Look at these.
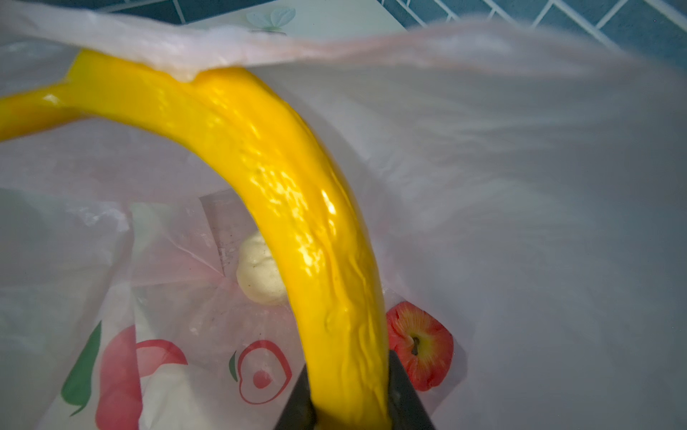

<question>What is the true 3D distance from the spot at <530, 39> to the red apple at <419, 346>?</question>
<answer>about 39.8 cm</answer>
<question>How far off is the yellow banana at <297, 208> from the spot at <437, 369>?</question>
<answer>about 19.8 cm</answer>
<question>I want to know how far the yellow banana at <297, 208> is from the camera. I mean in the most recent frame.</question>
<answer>about 6.0 cm</answer>
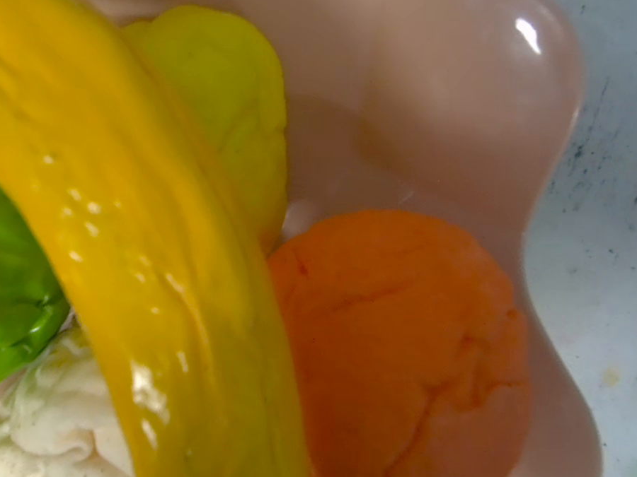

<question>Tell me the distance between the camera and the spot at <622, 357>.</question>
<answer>about 21.1 cm</answer>
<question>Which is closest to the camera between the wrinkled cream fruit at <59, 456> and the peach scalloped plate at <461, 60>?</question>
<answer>the wrinkled cream fruit</answer>
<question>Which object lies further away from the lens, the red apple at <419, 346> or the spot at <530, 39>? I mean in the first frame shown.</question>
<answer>the spot at <530, 39></answer>
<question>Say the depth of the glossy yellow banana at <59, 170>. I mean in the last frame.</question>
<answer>about 5.4 cm</answer>
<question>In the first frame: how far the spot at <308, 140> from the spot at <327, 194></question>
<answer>about 1.4 cm</answer>
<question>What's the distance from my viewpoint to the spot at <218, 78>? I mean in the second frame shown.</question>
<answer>about 10.5 cm</answer>
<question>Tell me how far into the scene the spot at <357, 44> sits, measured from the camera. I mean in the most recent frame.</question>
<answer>about 13.3 cm</answer>
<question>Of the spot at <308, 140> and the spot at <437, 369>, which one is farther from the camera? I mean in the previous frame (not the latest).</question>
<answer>the spot at <437, 369></answer>
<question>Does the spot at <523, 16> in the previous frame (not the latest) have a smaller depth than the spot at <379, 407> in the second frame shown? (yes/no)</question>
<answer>no</answer>
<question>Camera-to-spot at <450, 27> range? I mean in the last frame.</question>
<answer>about 12.4 cm</answer>
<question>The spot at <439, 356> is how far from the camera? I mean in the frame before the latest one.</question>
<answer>about 20.1 cm</answer>
